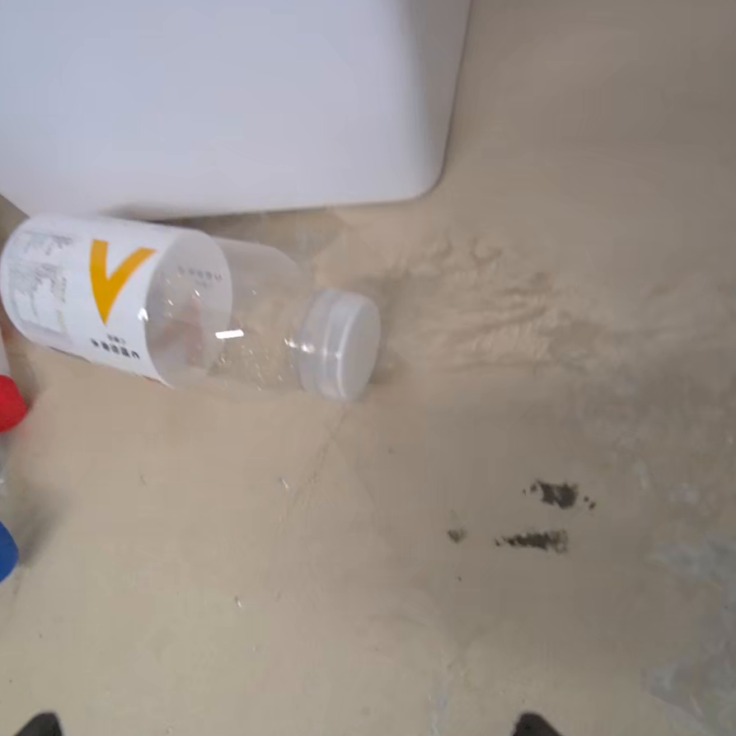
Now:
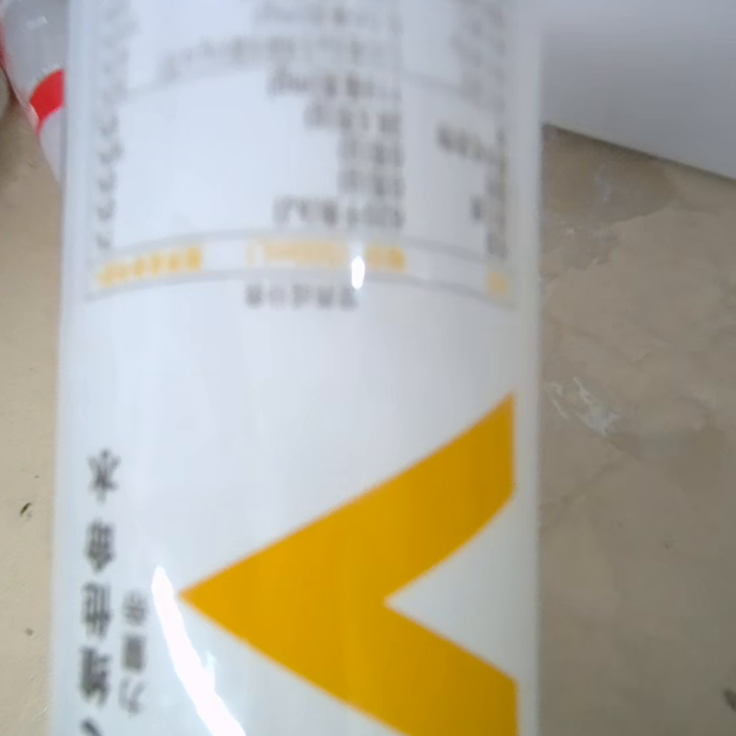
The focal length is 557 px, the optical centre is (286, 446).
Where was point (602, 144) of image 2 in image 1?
[295, 210]
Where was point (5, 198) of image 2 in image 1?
out of view
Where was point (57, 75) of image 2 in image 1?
out of view
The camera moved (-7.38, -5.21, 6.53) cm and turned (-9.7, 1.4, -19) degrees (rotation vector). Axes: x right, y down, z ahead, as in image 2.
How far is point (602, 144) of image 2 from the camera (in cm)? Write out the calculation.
Same point in image 1: (295, 210)
Lens distortion: small, but non-square pixels can throw off triangulation
Estimated depth ~ 20.6 cm
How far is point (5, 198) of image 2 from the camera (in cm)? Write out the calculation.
Same point in image 1: out of view, so can't triangulate
Estimated depth ~ 29.4 cm
